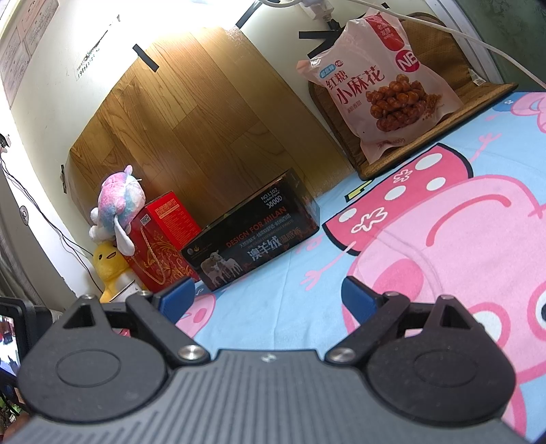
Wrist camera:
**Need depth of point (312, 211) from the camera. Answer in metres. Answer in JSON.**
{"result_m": 0.361}

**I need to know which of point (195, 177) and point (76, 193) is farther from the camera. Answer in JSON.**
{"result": "point (76, 193)"}

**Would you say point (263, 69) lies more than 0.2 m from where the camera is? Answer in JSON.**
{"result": true}

